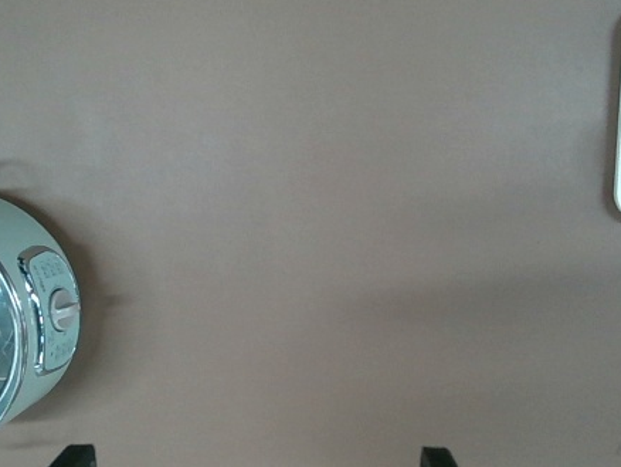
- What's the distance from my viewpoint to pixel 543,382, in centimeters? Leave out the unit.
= 60.7
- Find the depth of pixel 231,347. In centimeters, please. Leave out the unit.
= 60.2
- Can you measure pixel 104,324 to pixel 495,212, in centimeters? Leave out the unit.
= 44.4
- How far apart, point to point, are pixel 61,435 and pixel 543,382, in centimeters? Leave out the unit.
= 55.2
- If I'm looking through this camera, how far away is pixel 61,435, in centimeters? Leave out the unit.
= 61.1
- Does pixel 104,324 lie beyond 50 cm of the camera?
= yes
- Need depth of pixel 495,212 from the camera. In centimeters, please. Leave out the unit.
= 59.1
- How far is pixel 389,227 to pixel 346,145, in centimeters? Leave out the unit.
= 9.8
